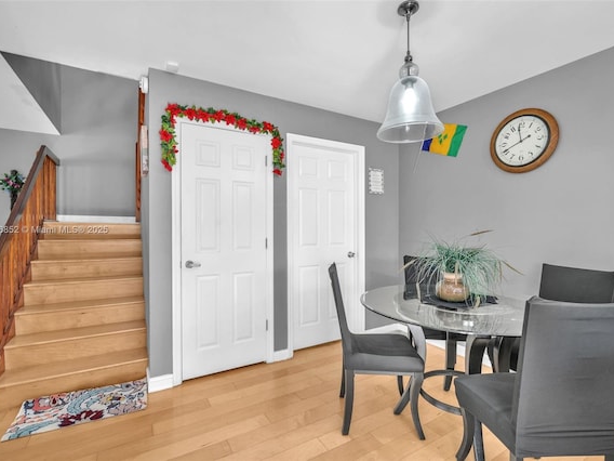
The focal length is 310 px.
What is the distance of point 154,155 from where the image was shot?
2397 millimetres

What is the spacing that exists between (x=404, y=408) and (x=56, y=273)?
3306mm

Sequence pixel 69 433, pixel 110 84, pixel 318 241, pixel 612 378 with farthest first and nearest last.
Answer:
pixel 110 84, pixel 318 241, pixel 69 433, pixel 612 378

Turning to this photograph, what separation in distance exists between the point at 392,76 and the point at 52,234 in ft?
12.6

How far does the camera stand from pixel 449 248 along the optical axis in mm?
1907

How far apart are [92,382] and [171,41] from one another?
8.15ft

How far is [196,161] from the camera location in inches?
99.8

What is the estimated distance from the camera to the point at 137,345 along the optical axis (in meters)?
2.70

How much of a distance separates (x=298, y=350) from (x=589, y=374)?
7.95ft

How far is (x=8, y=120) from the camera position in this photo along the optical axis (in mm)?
3708

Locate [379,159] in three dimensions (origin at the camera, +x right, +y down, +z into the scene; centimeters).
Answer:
(84, -81, 353)

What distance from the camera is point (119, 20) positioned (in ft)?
6.11

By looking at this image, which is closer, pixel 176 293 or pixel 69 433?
pixel 69 433

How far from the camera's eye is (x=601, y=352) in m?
1.03

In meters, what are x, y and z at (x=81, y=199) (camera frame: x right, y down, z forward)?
(-3.19, -0.44, 4.49)

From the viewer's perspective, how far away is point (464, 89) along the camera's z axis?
8.83 feet

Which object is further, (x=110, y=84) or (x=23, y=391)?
(x=110, y=84)

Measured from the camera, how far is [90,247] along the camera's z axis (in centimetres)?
341

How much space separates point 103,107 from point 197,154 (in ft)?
10.4

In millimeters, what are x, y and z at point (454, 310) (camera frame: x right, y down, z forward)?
(870, 466, 1795)

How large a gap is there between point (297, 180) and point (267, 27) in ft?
4.46

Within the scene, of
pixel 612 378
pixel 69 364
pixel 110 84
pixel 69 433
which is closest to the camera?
pixel 612 378

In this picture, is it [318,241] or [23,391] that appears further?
[318,241]
